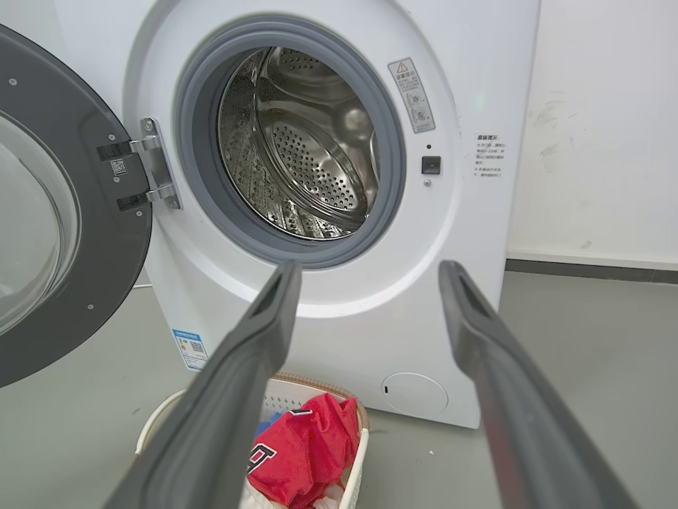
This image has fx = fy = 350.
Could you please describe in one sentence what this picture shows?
Two gripper fingers reach towards a white front-loading washing machine with its round door open and an empty-looking drum, with a basket of clothes on the floor in front of it.
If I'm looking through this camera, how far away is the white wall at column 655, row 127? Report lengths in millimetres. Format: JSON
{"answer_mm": 762}
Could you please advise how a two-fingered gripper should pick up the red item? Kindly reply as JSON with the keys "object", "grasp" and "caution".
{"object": "red garment", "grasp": "pinch a raised fold of the fabric near the top and lift slowly", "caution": "avoid catching the rim of the basket or dragging out the other items"}
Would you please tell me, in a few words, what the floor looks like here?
Smooth, plain grey floor
